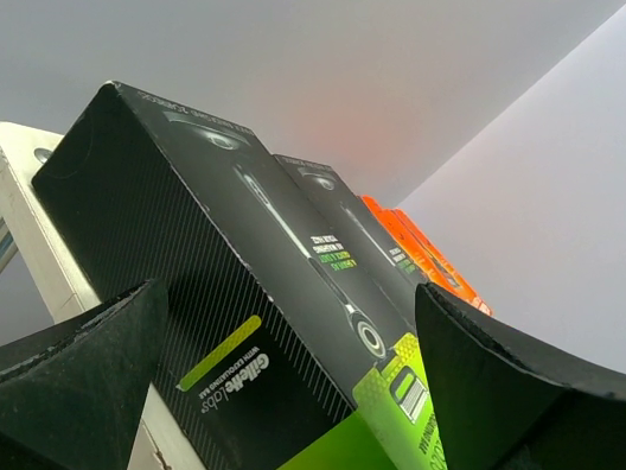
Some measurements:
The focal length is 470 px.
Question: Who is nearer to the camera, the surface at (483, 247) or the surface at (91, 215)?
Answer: the surface at (91, 215)

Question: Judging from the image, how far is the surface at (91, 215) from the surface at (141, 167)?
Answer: 3 cm

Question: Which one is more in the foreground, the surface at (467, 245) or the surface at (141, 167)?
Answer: the surface at (141, 167)

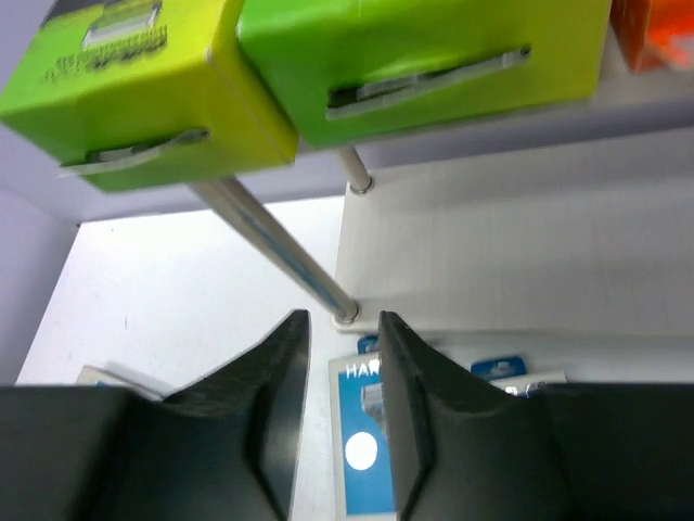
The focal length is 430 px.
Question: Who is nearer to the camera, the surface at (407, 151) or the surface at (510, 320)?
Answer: the surface at (510, 320)

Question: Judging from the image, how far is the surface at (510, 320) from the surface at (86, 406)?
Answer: 39 cm

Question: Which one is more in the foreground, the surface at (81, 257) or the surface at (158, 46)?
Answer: the surface at (158, 46)

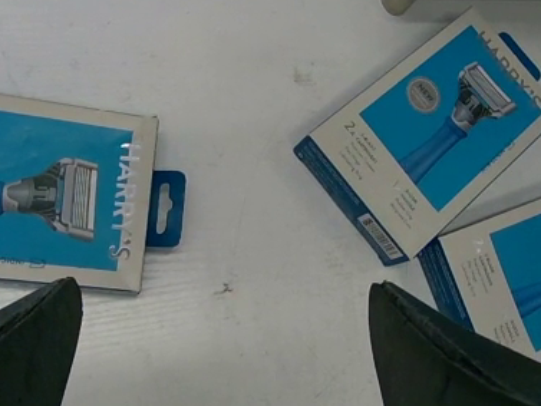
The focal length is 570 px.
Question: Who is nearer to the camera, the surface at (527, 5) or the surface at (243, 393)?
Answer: the surface at (243, 393)

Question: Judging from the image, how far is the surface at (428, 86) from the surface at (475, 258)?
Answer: 13 cm

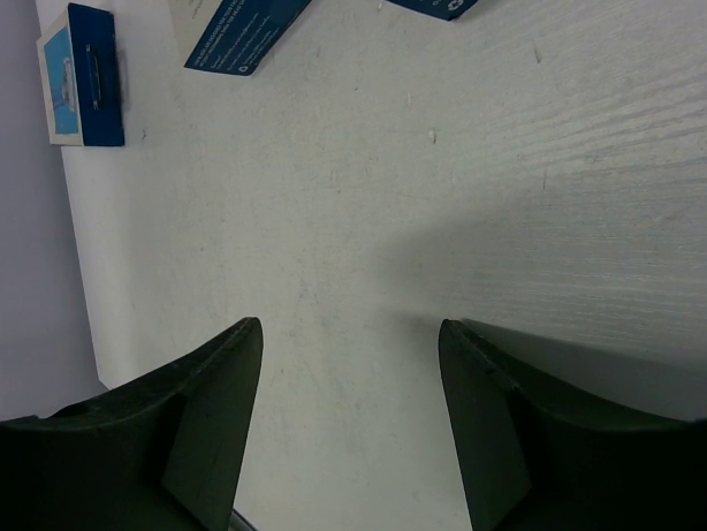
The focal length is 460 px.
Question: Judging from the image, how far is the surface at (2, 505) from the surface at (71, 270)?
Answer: 79 cm

